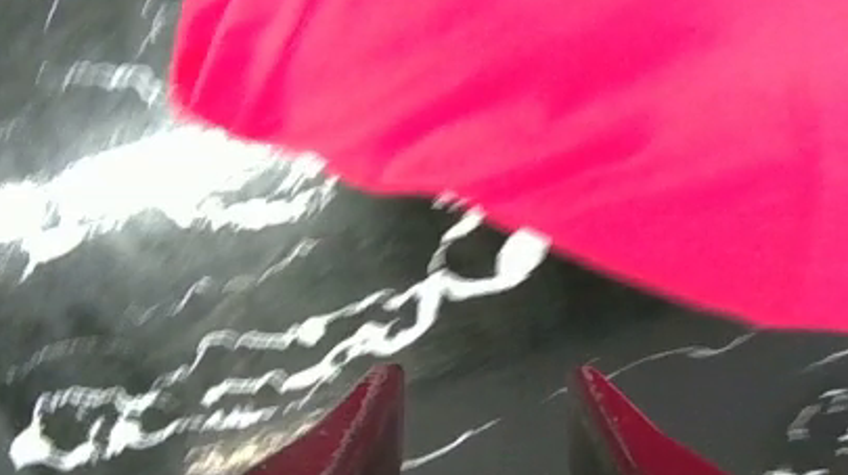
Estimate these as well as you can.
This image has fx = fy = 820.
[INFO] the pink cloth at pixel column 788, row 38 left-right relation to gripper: right
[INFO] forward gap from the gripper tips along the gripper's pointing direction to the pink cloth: 13.6 cm
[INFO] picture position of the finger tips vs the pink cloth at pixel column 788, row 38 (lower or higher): lower
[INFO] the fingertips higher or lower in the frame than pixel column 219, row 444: higher
